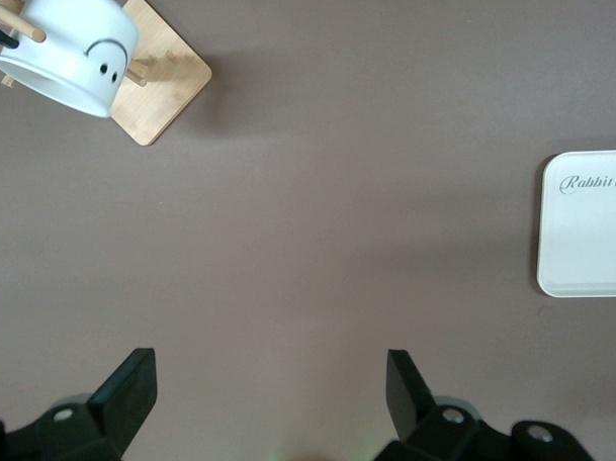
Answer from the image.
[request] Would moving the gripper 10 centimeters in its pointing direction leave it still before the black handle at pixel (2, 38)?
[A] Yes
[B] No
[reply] [A]
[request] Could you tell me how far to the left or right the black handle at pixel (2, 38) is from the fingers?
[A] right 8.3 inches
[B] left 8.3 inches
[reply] [B]
